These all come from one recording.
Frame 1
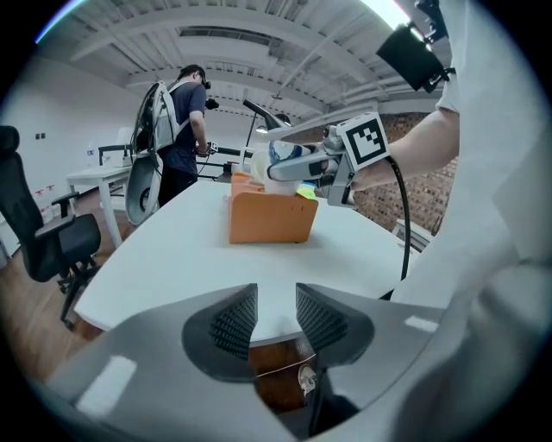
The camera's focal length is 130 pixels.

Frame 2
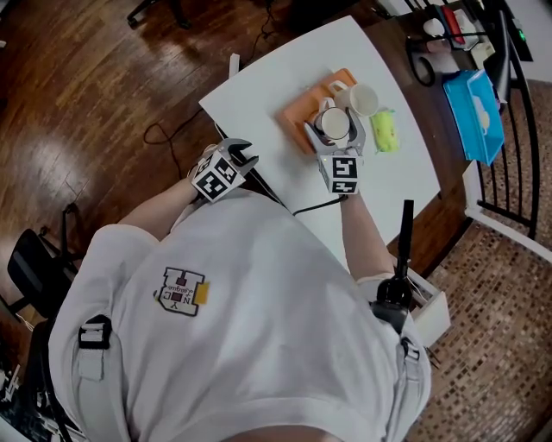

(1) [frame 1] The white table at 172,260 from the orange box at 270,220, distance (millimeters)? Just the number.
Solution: 151
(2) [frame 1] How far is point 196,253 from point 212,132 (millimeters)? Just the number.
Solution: 5899
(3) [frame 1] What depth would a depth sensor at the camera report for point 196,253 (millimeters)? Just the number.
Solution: 166
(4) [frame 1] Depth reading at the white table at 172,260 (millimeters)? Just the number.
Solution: 142
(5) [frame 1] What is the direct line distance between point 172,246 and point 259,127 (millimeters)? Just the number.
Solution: 5875
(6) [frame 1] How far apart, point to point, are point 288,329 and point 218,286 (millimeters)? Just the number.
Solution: 87
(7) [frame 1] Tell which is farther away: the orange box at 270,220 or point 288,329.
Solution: orange box at 270,220
